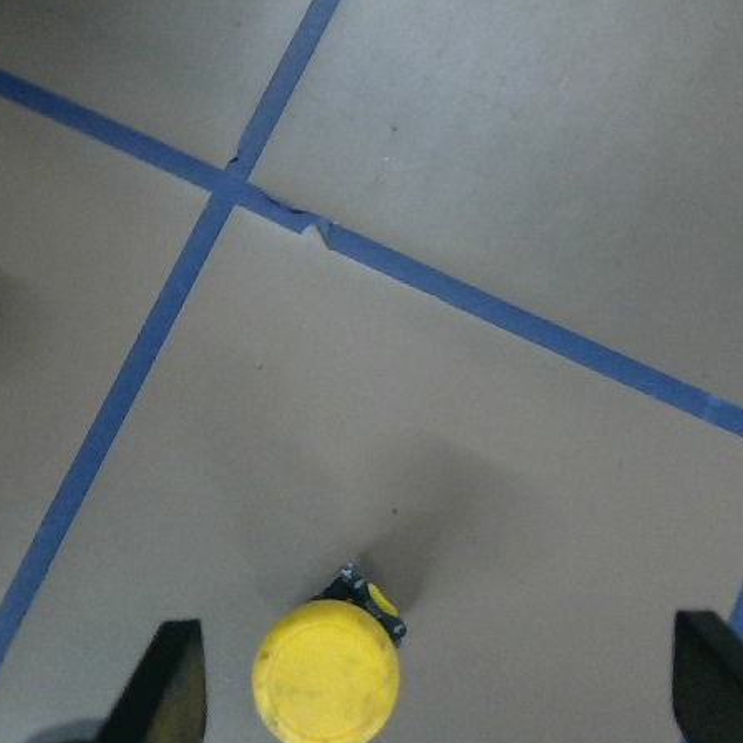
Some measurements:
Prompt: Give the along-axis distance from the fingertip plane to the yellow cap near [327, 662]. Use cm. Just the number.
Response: 4.0

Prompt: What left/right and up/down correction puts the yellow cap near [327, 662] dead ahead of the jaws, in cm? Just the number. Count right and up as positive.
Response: (-2.5, -2.7)

